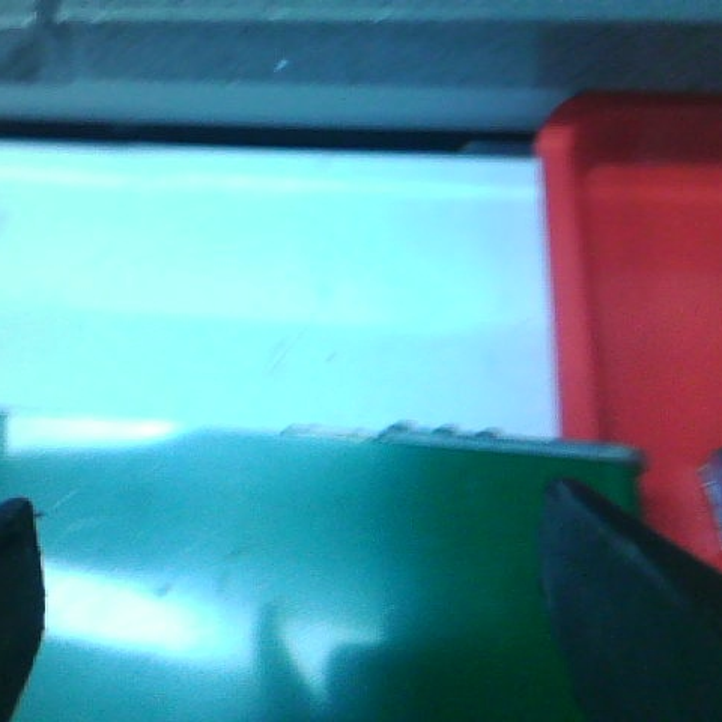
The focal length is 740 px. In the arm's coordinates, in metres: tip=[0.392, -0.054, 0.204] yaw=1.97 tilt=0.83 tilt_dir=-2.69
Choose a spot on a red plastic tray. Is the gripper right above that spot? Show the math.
Red plastic tray: at (655, 179)
Going straight down, the gripper lands at: (325, 630)
Offset right in the image ≈ 0.157 m
Offset up in the image ≈ 0.194 m
Image right, in the arm's axes = (cos(yaw), sin(yaw)) = (cos(1.97), sin(1.97)) = (-0.389, 0.921)
Image up, in the arm's axes = (-sin(yaw), cos(yaw)) = (-0.921, -0.389)
Move = offset right × image right + offset up × image up = 0.157 × (-0.389, 0.921) + 0.194 × (-0.921, -0.389) = (-0.240, 0.069) m
Goal = tip + move = (0.392, -0.054) + (-0.240, 0.069) = (0.152, 0.015) m
Distance to move = √((-0.240)² + 0.069²) = 0.250 m
Lined up (within 0.02 m)? 0.250 ≥ 0.02, so no
